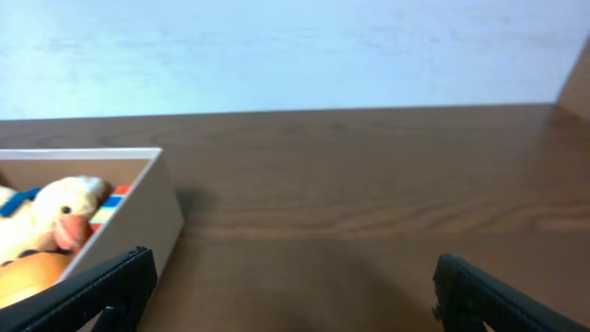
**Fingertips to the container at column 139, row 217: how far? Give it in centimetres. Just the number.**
20.3

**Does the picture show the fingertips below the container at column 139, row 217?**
yes

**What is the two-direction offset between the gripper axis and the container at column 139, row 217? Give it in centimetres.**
left 13.0, then down 7.4

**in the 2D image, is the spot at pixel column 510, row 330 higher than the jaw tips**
no

